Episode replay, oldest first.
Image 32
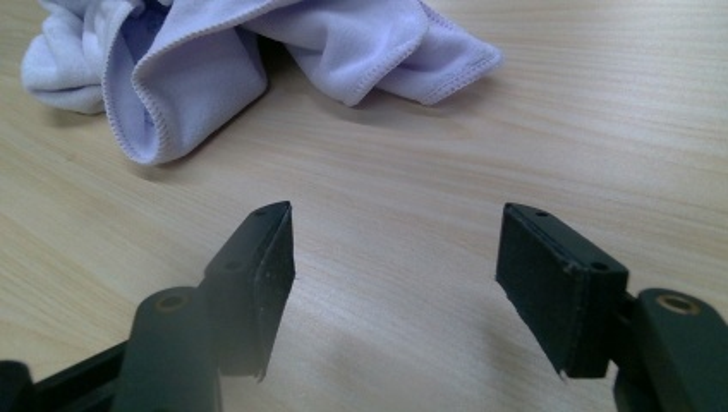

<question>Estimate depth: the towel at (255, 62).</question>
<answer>208 mm</answer>
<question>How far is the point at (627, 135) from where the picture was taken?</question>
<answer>162 mm</answer>
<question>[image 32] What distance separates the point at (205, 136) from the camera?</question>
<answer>198 mm</answer>
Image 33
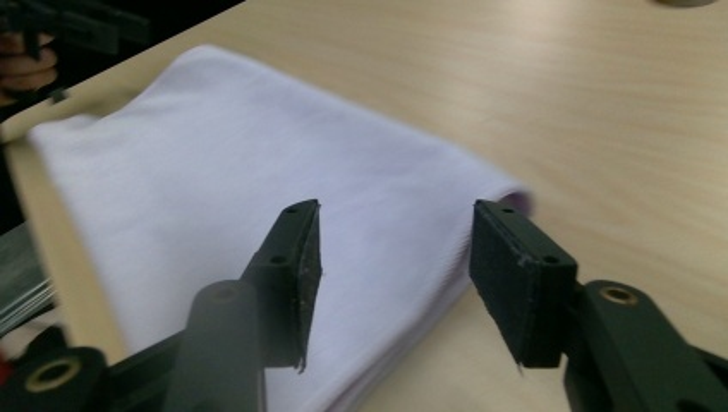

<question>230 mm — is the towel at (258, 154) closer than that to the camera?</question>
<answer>no</answer>
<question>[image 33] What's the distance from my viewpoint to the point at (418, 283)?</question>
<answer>189 mm</answer>
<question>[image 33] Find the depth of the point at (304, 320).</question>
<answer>80 mm</answer>
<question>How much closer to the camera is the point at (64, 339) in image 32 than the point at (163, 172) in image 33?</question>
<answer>158 mm</answer>
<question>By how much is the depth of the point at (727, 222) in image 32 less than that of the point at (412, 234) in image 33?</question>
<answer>79 mm</answer>
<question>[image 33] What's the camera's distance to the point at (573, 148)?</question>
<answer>232 mm</answer>
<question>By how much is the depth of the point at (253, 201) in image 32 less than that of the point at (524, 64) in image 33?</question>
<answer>131 mm</answer>
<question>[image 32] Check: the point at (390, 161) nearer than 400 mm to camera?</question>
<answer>yes</answer>
